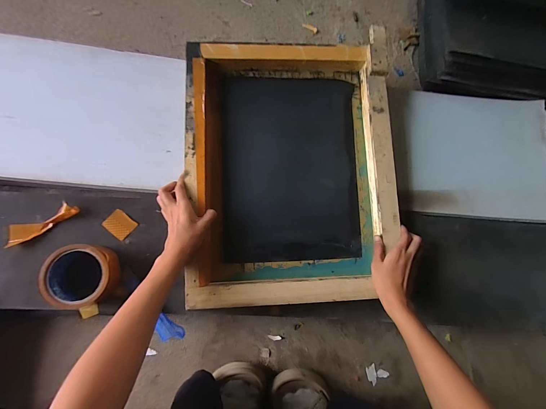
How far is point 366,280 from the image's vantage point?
1.526 ft

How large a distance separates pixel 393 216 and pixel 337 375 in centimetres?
32.3

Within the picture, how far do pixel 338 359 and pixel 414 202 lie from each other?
1.116ft

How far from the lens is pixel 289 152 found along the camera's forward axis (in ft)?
1.686

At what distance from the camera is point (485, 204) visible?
0.551 metres

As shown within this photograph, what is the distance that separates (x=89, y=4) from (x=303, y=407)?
2.985ft

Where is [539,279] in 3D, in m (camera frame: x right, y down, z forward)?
(0.523, 0.147, 0.530)

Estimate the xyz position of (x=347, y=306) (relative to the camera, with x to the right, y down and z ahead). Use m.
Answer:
(0.149, 0.204, 0.538)

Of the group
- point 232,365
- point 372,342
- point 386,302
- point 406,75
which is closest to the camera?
point 386,302

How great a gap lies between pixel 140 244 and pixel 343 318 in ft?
1.337

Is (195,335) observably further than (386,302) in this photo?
Yes

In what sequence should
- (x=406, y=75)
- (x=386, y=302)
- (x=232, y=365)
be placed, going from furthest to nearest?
1. (x=406, y=75)
2. (x=232, y=365)
3. (x=386, y=302)

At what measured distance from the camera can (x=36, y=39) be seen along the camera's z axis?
1.730 ft

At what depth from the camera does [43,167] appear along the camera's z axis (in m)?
0.476

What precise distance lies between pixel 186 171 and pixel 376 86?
38.8 cm

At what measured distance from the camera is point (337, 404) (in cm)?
53.3

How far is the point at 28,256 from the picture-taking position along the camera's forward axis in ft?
1.455

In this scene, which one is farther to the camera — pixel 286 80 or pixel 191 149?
pixel 286 80

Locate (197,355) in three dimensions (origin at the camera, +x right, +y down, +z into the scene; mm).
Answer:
(-139, 280, 501)

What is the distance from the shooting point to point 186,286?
0.433m

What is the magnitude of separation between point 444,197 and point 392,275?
0.221 metres

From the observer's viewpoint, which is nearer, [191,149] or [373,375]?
[191,149]

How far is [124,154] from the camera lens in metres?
0.498
